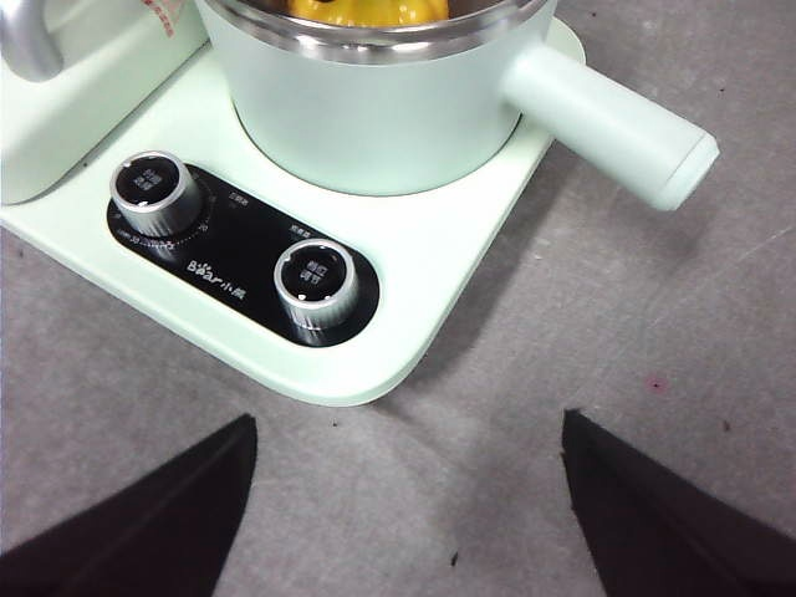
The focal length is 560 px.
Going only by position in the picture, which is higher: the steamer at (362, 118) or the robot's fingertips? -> the steamer at (362, 118)
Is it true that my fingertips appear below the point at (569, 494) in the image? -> no
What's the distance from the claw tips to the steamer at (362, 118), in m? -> ~0.141 meters
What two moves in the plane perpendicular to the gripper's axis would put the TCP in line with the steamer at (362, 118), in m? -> left 0.019 meters; up 0.058 meters
